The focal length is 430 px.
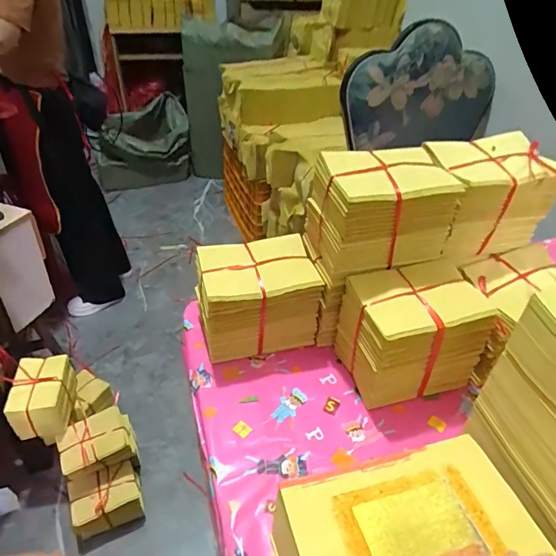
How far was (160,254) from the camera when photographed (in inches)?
82.44

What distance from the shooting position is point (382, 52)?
43.89 inches

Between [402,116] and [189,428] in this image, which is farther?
[189,428]

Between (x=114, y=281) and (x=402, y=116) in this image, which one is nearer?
(x=402, y=116)

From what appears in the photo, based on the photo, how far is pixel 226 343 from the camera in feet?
1.972

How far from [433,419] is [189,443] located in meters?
0.968

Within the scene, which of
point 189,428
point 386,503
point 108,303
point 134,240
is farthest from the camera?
point 134,240

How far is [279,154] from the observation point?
5.356ft

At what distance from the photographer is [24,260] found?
1.205 metres

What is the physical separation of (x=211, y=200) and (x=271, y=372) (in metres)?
1.885

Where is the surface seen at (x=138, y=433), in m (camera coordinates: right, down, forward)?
(-0.446, 0.501, 1.350)

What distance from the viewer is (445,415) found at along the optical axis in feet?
1.886

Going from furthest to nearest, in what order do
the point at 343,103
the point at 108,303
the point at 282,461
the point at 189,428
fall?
the point at 108,303
the point at 189,428
the point at 343,103
the point at 282,461

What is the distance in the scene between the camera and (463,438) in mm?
479

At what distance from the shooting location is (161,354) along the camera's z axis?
5.106 feet

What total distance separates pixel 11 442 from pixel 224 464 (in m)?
0.957

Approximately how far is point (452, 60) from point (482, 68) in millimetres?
95

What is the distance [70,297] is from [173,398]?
0.750 m

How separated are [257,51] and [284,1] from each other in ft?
0.889

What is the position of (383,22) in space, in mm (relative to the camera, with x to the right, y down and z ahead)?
(495, -1193, 2059)

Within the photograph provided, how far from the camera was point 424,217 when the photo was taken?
541mm

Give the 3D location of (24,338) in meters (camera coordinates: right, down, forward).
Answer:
(-0.812, 0.194, 1.359)

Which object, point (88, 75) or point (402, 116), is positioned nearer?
point (402, 116)
